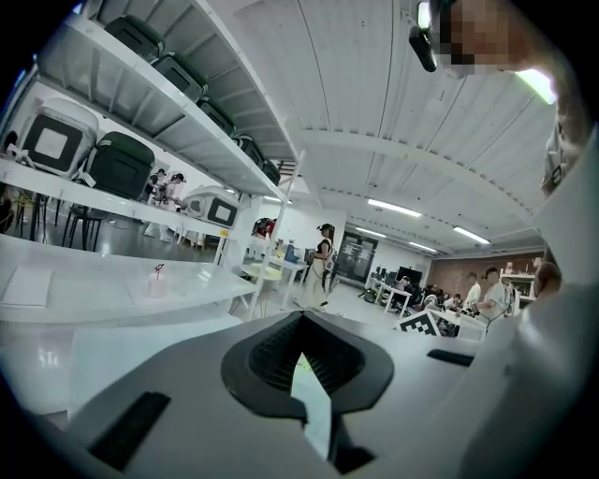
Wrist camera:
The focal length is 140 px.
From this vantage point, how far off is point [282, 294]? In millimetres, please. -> About 2876 mm from the camera.
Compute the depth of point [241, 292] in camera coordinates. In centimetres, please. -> 103.7 cm.
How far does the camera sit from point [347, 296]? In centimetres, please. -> About 431.9 cm.
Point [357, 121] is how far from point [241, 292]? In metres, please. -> Just about 2.481 m.
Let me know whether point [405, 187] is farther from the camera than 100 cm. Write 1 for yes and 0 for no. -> 1
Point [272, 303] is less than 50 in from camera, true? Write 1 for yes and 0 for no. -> 0
